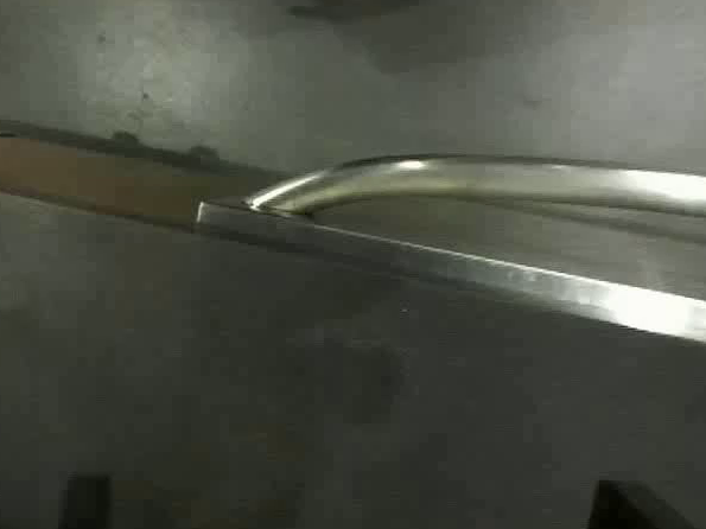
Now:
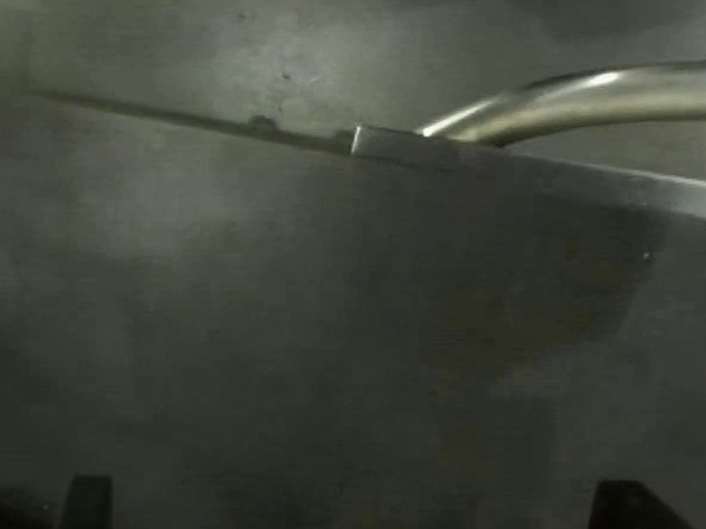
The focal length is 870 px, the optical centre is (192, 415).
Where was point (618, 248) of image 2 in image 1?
[389, 305]
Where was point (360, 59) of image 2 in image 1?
[213, 83]
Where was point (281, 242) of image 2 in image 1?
[146, 298]
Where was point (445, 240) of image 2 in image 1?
[268, 297]
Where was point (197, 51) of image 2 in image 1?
[62, 71]
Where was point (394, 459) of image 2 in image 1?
[239, 463]
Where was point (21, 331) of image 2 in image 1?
out of view
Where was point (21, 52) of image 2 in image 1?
out of view
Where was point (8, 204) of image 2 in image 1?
out of view
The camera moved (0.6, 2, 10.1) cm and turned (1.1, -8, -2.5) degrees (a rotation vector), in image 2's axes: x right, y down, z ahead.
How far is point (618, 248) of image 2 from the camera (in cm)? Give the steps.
In image 1: (389, 305)
Lens distortion: small
Without the rotation = (389, 305) rotated by (-1.1, 8, 2.5) degrees = (526, 329)
Parallax in x = 526 - 618 = -92 px
Pixels from centre = 526 - 192 = 334 px
Depth = (focal length * move right - pixels from centre * move ahead) / parallax = (870 * 0.6 - 334 * 10.1) / (-92) = (522 - 3373.4) / (-92) = -2851.4 / (-92) = 31.0 cm
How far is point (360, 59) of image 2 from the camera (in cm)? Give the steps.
In image 1: (213, 83)
Lens distortion: small
Without the rotation = (213, 83) rotated by (-1.1, 8, 2.5) degrees = (349, 101)
Parallax in y = 101 - 59 = 42 px
Pixels from centre = 101 - 415 = -314 px
Depth = (focal length * move down - pixels from centre * move ahead) / parallax = (870 * 2 - (-314) * 10.1) / 42 = (1740 - (-3171.4)) / 42 = 4911.4 / 42 = 116.9 cm
